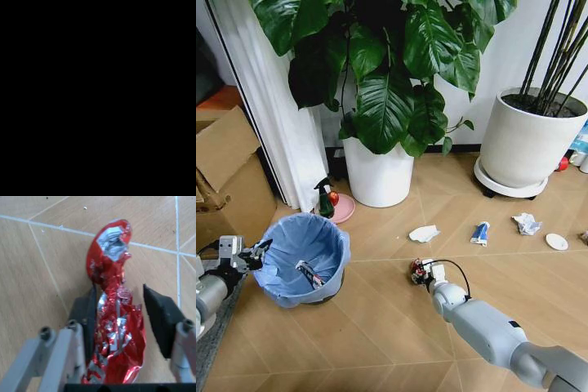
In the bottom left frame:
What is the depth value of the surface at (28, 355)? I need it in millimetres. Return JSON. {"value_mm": 75}
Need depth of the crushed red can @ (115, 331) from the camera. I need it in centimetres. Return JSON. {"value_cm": 11.8}
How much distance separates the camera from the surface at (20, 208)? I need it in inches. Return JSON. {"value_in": 8.4}
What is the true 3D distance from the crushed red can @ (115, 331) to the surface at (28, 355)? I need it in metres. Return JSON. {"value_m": 0.068}
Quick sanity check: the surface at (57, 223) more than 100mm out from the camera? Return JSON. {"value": true}
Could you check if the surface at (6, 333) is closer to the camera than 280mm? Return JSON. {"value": true}
